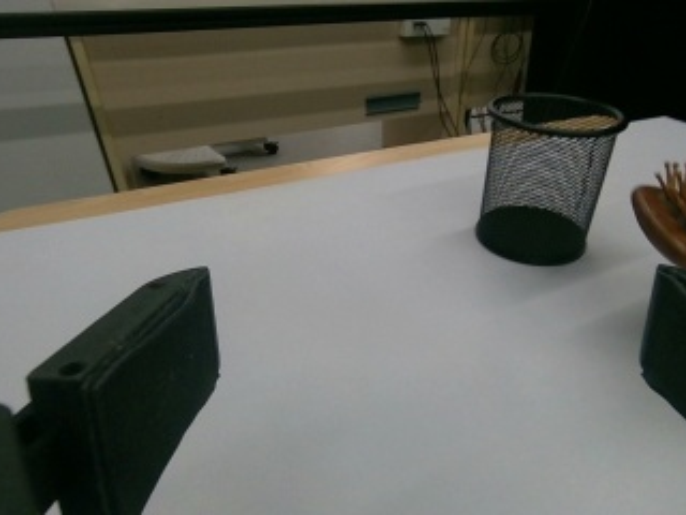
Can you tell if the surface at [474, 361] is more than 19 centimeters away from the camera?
Yes.

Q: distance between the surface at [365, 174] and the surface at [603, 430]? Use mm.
322 millimeters.

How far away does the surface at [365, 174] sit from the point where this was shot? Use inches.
18 inches.

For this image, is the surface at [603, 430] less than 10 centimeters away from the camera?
No.

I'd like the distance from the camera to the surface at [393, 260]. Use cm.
33 centimeters.

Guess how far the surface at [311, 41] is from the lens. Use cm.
141 centimeters.

